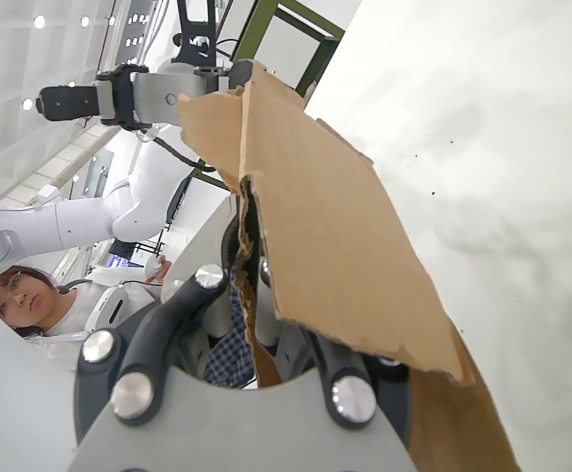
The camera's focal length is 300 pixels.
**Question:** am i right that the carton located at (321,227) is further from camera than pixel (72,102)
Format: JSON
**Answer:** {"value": false}

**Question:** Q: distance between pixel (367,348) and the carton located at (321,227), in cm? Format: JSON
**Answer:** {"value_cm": 3.6}

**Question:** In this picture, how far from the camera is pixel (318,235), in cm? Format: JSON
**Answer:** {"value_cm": 9.2}

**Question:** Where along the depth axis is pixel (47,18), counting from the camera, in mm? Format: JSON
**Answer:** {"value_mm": 3570}

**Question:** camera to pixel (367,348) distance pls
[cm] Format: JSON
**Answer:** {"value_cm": 7.6}

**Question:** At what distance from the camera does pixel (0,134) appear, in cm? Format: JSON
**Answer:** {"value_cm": 374.7}

